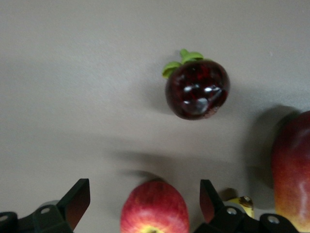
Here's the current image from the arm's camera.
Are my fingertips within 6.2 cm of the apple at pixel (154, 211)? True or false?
True.

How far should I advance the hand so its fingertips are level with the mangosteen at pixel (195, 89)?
0.3 in.

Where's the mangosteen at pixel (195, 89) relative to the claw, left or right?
Right.

